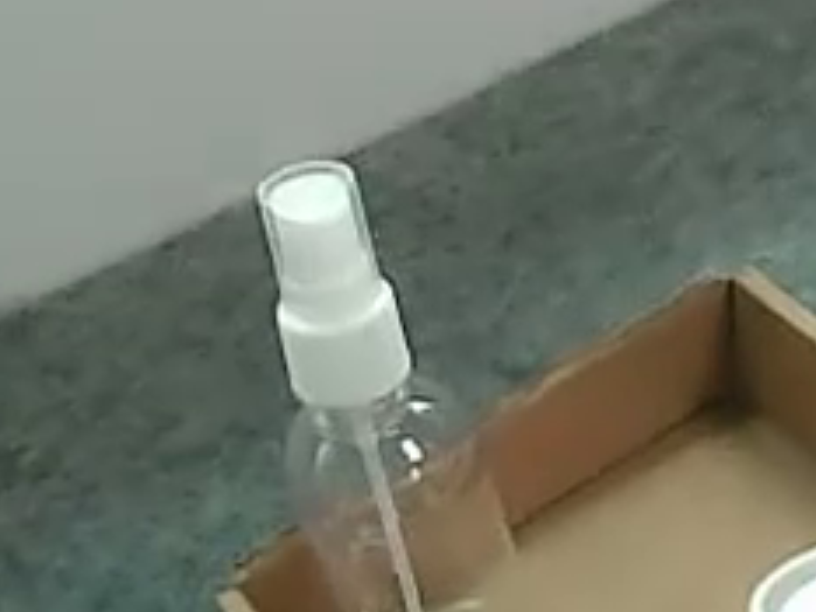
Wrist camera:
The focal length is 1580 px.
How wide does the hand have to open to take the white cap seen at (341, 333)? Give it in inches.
0.7 in

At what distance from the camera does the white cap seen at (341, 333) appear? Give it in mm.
288 mm

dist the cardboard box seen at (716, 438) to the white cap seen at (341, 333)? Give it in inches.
6.1 in

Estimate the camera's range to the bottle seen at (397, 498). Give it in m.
0.320 m

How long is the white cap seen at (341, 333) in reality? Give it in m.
0.045 m

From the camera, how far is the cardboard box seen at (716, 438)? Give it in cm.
41.4 cm

